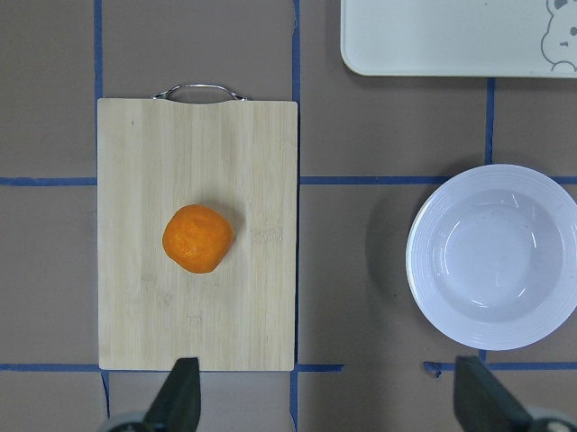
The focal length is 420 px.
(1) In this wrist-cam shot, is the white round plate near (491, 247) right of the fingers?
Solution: Yes.
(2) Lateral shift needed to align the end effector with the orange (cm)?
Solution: Probably 11.1 cm to the left.
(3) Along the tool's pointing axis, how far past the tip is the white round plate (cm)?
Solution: Looks like 36.8 cm.
